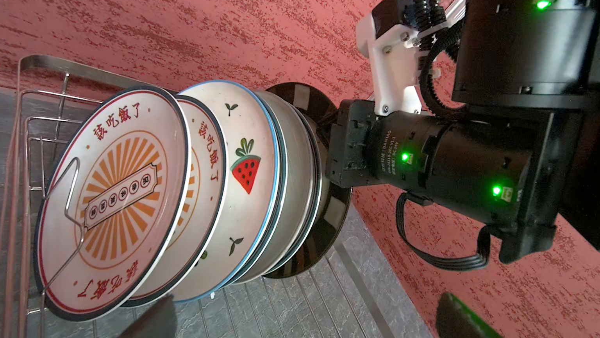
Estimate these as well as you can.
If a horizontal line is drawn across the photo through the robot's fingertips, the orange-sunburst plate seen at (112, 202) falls above it.
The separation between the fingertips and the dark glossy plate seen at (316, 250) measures 0.19 m.
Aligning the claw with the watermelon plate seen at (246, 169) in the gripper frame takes 0.06 m left and 0.03 m down.
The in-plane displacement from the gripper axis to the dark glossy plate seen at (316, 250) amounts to 0.01 m right and 0.12 m down.
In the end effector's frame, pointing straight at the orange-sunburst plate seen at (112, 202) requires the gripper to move down.
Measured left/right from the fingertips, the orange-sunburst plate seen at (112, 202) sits 0.17 m left.
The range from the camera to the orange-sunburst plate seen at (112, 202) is 0.23 m.
